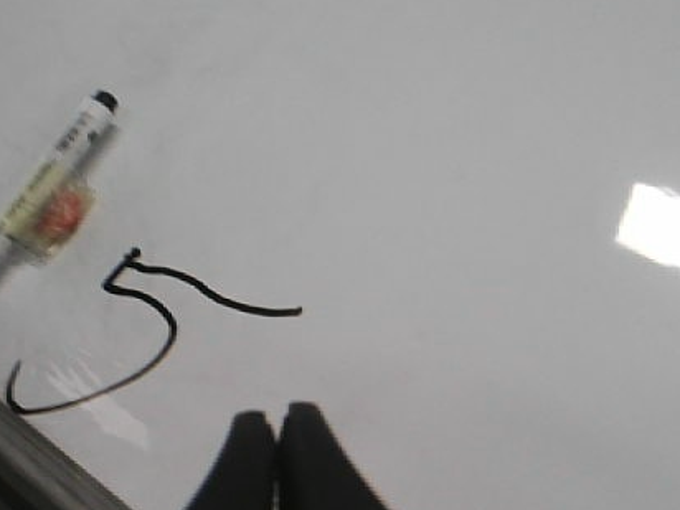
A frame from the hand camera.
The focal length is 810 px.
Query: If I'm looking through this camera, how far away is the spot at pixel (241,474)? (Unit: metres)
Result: Approximately 0.09 metres
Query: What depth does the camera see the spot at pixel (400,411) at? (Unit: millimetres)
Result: Approximately 347 millimetres
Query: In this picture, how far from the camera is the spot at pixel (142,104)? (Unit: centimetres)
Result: Approximately 45 centimetres
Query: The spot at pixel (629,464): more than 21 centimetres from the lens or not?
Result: Yes
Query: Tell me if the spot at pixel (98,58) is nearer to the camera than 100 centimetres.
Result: Yes
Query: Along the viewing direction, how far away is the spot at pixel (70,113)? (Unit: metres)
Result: Approximately 0.46 metres
